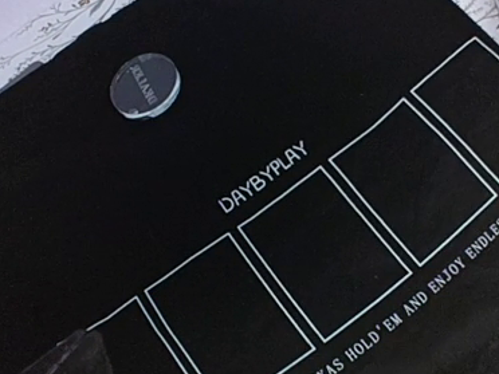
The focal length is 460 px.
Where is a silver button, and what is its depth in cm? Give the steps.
Pixel: (146, 83)
Edges: (119, 112), (171, 60)
Span in pixels = √((171 − 119)² + (112 − 60)²) = 74 px
True span ≈ 6.1 cm
Depth = focal length × true span ÷ span in pixels = 460 × 6.1 ÷ 74 = 37.9 cm
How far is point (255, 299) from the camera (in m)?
0.274
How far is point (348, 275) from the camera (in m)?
0.276
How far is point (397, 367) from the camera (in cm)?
24.6
